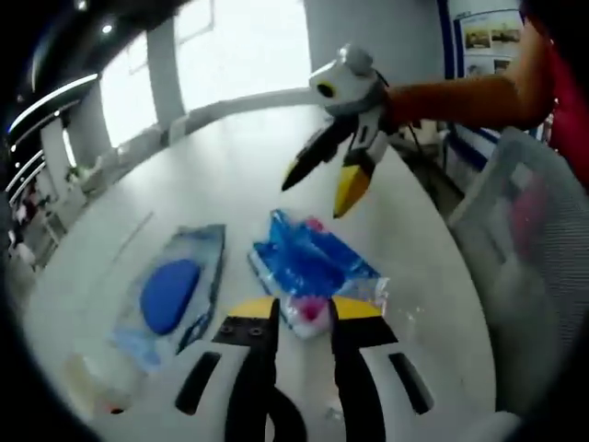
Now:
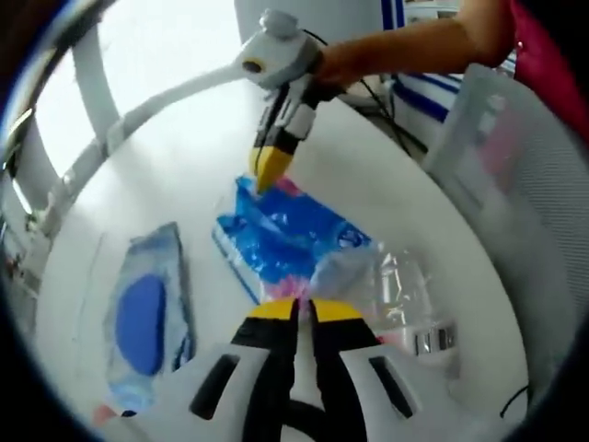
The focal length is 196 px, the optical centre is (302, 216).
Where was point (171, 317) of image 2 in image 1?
[198, 295]
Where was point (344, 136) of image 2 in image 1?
[385, 183]
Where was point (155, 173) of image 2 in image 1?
[211, 176]
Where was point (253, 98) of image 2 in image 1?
[313, 127]
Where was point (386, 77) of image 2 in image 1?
[443, 126]
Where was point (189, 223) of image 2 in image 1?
[235, 229]
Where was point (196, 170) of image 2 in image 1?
[250, 185]
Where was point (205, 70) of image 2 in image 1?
[272, 88]
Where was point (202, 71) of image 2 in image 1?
[269, 88]
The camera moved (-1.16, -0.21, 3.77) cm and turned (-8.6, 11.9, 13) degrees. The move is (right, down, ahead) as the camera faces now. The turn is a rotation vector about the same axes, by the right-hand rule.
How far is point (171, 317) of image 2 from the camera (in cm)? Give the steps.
Same point in image 1: (198, 295)
Lens distortion: too large to triangulate
Estimated depth ≈ 13.1 cm
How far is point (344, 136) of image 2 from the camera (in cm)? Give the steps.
Same point in image 1: (385, 183)
Lens distortion: too large to triangulate
Estimated depth ≈ 31.4 cm
